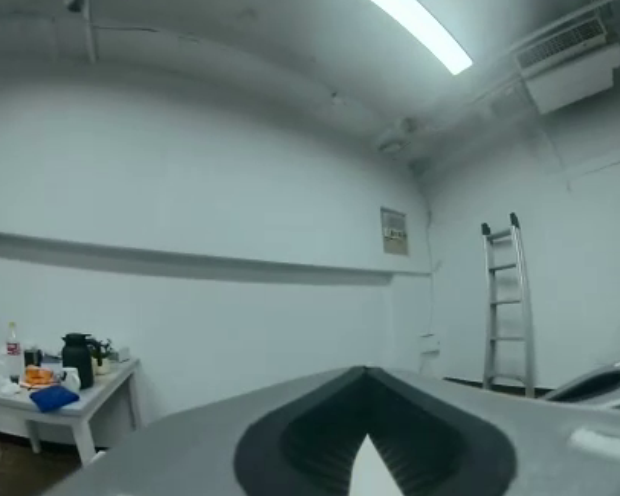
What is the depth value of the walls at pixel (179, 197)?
roughly 1.52 meters
